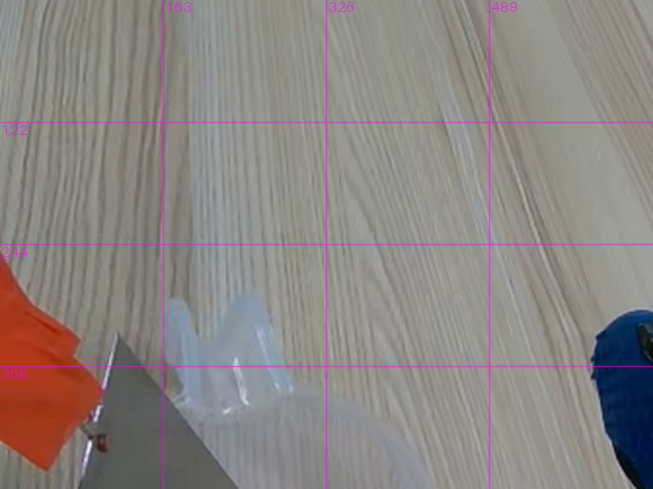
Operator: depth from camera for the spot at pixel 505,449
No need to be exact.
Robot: 0.30m.
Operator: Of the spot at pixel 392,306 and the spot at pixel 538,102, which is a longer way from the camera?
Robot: The spot at pixel 538,102.
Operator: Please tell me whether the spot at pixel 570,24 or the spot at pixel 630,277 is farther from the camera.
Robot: The spot at pixel 570,24.
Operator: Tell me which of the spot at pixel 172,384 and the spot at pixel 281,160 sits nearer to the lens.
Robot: The spot at pixel 172,384.
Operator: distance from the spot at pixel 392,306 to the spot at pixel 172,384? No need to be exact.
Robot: 0.10m.
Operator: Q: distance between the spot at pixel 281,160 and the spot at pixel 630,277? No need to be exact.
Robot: 0.18m.
